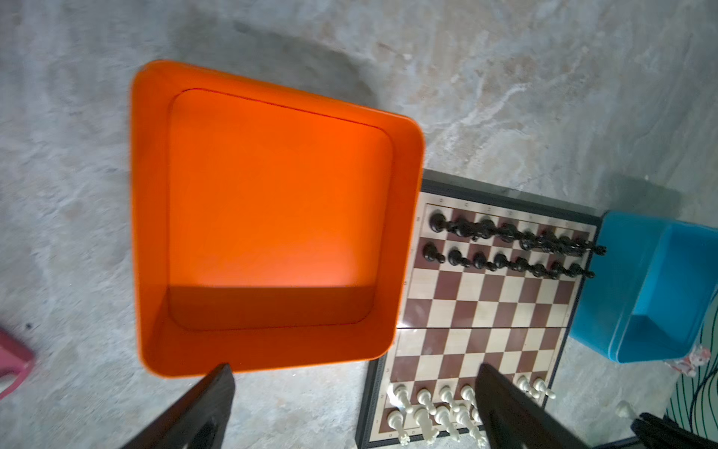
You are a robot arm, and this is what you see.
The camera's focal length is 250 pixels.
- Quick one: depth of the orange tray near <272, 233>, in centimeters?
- The orange tray near <272, 233> sits about 22.2 centimeters away.
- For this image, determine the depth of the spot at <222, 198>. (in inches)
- I'd say 8.1 inches.
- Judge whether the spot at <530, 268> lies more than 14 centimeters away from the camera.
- yes
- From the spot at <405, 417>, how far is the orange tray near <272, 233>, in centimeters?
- Straight line: 25.2 centimeters.
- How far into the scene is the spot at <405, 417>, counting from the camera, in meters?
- Around 0.295 meters.
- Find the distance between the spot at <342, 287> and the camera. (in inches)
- Maybe 9.9 inches.
